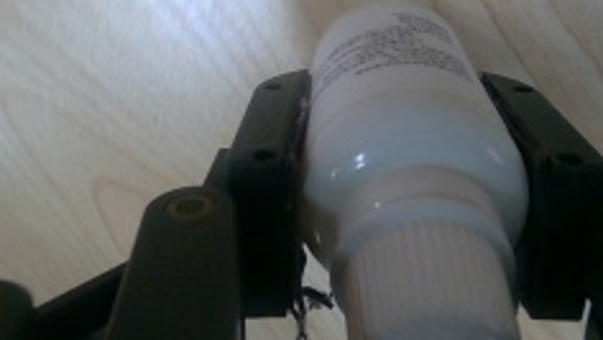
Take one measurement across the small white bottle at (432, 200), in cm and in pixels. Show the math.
Physical size: about 3.1 cm
Edge pixels: (305, 200), (527, 200)
Apparent size = 527 - 305 = 222 px
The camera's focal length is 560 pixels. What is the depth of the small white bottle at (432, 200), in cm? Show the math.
Depth = focal length * physical size / apparent size = 560 * 3.1 / 222 = 7.8 cm
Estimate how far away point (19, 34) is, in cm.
12.0
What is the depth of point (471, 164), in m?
0.073
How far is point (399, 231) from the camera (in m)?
0.066
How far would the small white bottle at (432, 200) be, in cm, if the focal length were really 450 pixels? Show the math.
Depth = focal length * physical size / apparent size = 450 * 3.1 / 222 = 6.3 cm
